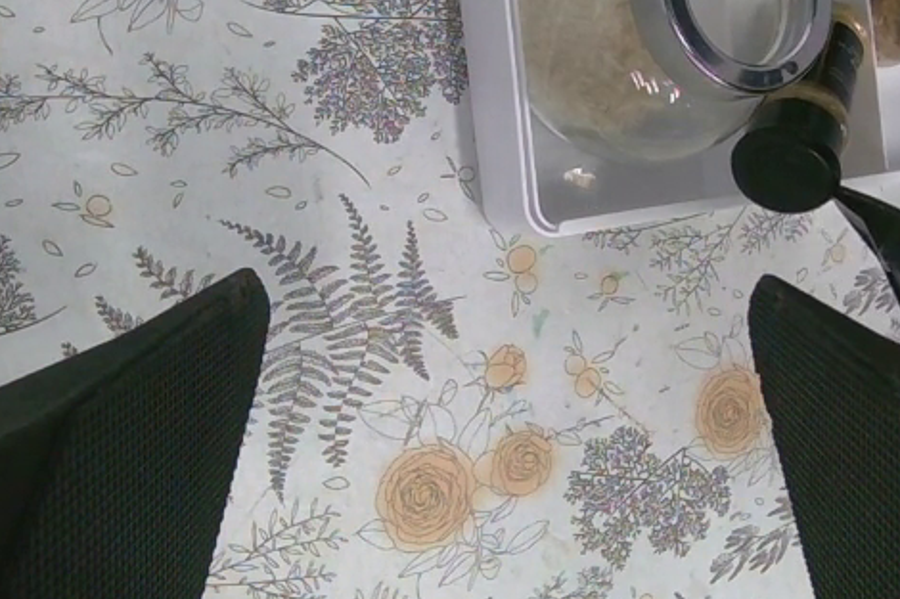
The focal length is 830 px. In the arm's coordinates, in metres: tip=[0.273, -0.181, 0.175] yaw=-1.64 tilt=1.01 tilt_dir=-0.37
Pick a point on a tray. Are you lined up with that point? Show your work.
Tray: pixel (577, 184)
Spot straight below the gripper: (318, 262)
Offset right in the picture ~ 0.106 m
Offset up in the picture ~ 0.031 m
Picture right, in the arm's axes = (cos(yaw), sin(yaw)) = (cos(-1.64), sin(-1.64)) = (-0.069, -0.998)
Picture up, in the arm's axes = (-sin(yaw), cos(yaw)) = (0.998, -0.069)
Move = offset right * picture right + offset up * picture up = 0.106 * (-0.069, -0.998) + 0.031 * (0.998, -0.069) = (0.024, -0.108) m
Target = tip + move = (0.273, -0.181) + (0.024, -0.108) = (0.297, -0.289) m
Distance to move = sqrt(0.024**2 + (-0.108)**2) = 0.111 m
Lined up (within 0.02 m)? 0.111 >= 0.02, so no
